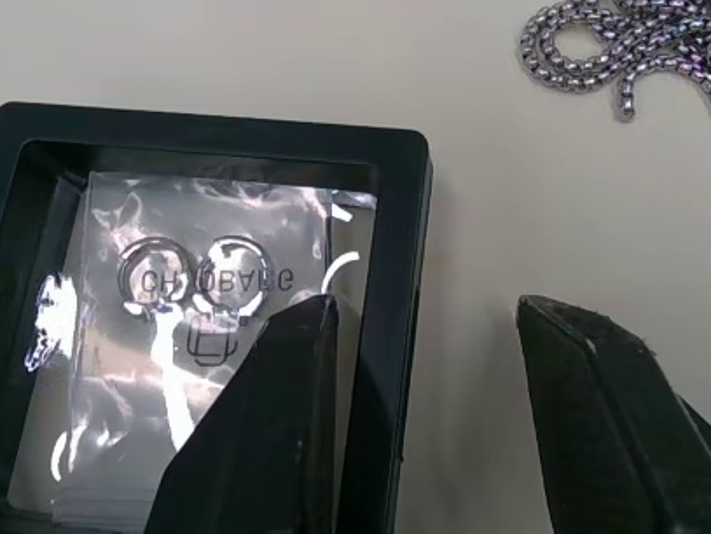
Input: So how far away from us is the spot at pixel (x=561, y=23) in this picture? Answer in cm. Format: JSON
Output: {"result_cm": 12.2}
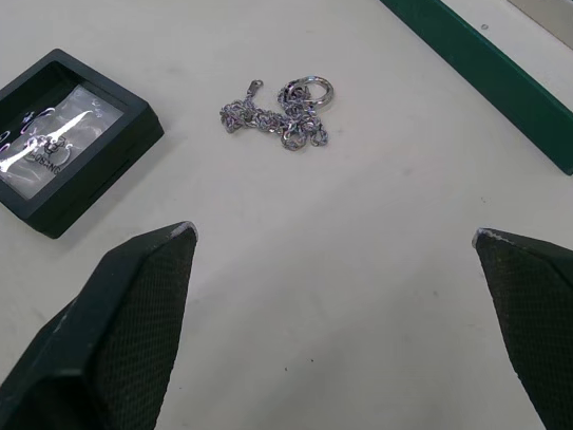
Input: So how far away from us is the spot at pixel (x=316, y=150) in this picture? Answer in cm. Format: JSON
Output: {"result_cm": 18.2}
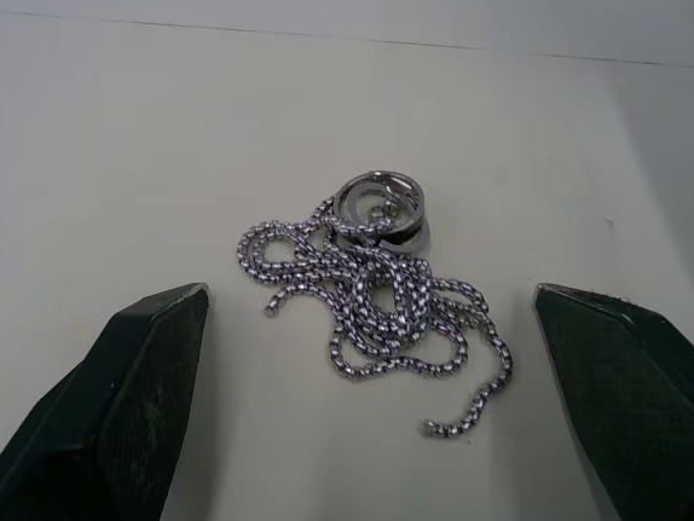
Input: So how far away from us is the spot at pixel (x=368, y=262) in this picture? Answer in cm. Format: JSON
Output: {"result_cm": 10.8}
